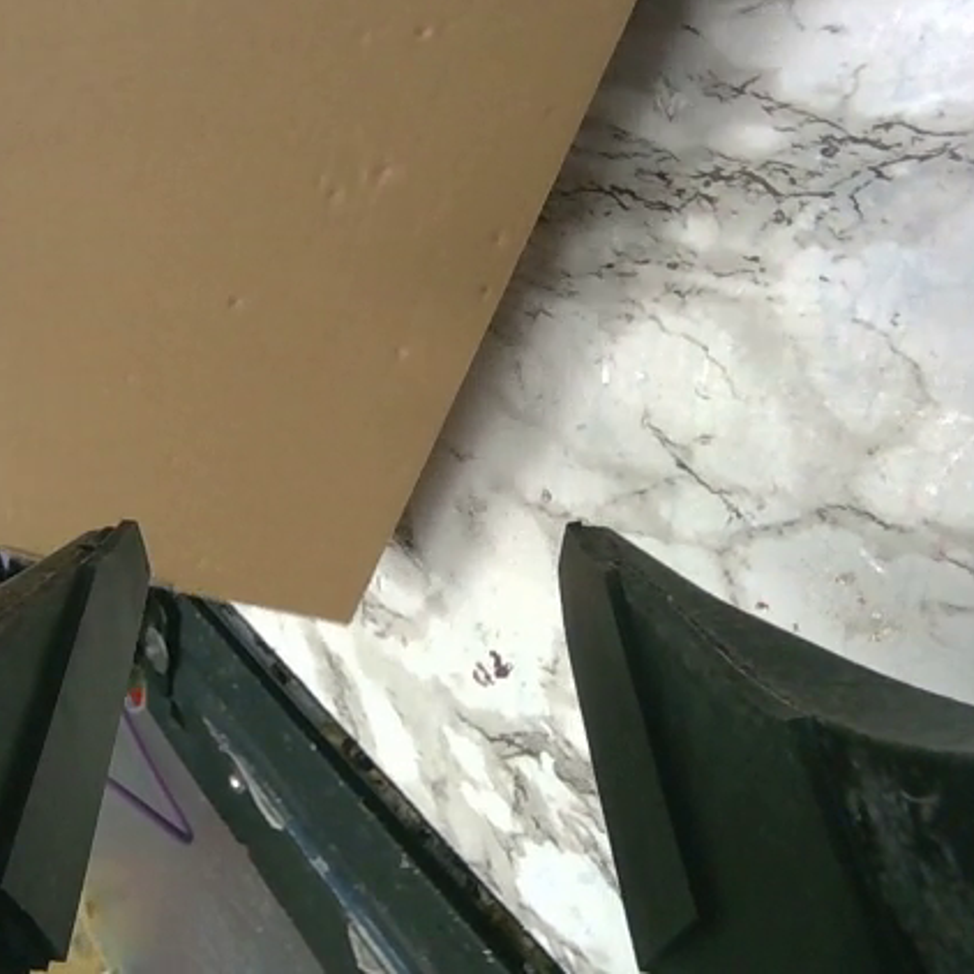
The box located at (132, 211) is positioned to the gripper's left.
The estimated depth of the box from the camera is 20.6 cm.
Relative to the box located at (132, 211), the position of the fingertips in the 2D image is lower.
